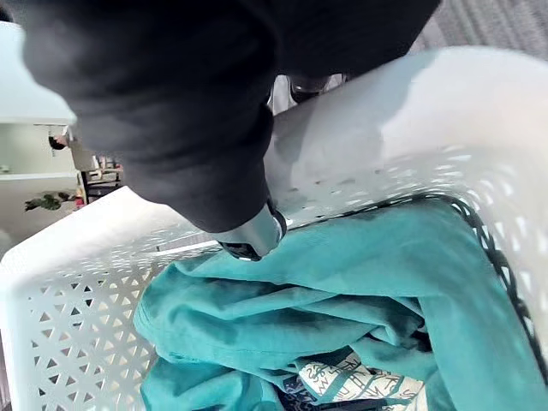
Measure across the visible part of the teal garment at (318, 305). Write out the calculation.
Physical size: about 22.5 cm
Endpoints: (139, 305), (510, 305)
Size in the image = 510 - 139 = 371 px
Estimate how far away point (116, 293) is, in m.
0.234
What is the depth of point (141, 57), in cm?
3.6
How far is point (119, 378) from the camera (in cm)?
21.4
